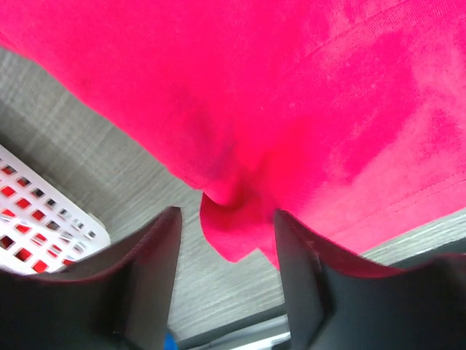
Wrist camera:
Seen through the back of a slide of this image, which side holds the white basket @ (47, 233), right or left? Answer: Right.
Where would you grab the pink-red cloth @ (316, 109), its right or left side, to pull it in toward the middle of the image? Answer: Left.
